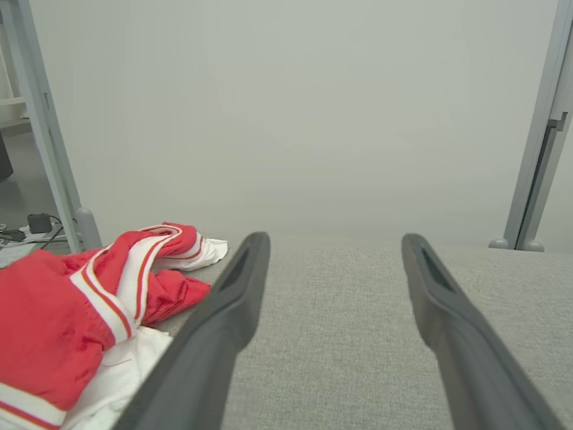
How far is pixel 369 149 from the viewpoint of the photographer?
2.167 ft

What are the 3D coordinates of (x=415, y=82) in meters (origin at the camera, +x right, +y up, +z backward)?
(0.229, 0.237, -0.592)

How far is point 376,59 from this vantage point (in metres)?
0.597

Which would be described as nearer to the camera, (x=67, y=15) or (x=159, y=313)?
(x=159, y=313)

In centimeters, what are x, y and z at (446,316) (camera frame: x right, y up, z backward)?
(3.4, -2.2, -7.0)

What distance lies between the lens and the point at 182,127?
2.473ft

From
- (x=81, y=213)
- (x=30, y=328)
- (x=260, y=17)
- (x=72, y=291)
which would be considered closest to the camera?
(x=30, y=328)

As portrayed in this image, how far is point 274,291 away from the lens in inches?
13.59

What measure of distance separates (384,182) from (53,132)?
2.413 ft

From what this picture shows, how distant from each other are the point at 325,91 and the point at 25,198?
5.026ft

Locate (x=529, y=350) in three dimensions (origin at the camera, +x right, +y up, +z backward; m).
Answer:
(0.189, -0.107, -0.240)

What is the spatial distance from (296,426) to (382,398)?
5.9cm

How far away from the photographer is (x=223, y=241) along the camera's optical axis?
448 millimetres

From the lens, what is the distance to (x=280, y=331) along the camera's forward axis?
292 millimetres

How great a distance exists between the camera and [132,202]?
0.868m

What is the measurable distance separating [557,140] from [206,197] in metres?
0.717

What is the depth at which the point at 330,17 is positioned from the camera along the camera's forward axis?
0.593 m

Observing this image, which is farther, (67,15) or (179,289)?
(67,15)

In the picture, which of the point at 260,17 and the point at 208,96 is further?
the point at 208,96

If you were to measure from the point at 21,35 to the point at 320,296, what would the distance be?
0.863 meters

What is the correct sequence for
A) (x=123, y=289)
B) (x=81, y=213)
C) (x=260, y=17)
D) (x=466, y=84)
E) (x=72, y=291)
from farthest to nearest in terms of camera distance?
(x=81, y=213) → (x=260, y=17) → (x=466, y=84) → (x=123, y=289) → (x=72, y=291)

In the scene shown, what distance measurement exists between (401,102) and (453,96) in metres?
0.093

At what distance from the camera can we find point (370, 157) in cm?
66.7
